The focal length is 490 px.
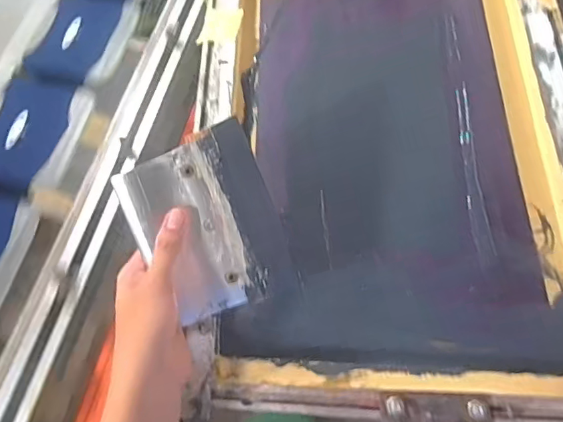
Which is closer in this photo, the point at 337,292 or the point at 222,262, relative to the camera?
the point at 222,262

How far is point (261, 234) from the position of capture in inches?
16.56

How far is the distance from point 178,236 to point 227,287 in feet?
0.197

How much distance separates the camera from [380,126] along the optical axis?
553mm

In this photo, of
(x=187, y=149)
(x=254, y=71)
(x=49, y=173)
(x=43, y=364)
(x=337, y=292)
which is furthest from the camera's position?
(x=49, y=173)

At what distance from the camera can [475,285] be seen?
0.486 meters

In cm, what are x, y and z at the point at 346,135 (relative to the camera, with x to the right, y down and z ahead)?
(6.9, -8.6, 55.0)

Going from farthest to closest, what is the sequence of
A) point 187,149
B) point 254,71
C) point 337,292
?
point 254,71 > point 337,292 > point 187,149

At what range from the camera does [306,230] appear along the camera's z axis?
503mm

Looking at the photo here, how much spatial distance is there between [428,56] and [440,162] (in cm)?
13.2

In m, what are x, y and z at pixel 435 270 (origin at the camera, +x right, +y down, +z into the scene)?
(0.142, 0.053, 0.493)

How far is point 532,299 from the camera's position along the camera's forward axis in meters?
0.480

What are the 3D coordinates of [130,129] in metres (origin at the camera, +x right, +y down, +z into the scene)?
(-0.246, -0.133, 0.765)

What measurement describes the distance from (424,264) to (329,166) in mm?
135

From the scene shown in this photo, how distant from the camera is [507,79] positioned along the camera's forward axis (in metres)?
0.560

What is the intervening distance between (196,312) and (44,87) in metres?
0.618

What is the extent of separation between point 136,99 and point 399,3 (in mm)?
440

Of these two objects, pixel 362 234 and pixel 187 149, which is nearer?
pixel 187 149

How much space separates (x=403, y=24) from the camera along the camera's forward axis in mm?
586

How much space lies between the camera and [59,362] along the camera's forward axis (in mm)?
664

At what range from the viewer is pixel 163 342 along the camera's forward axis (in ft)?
1.223

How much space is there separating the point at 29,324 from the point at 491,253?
56.9cm

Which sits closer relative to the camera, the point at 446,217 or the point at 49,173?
the point at 446,217
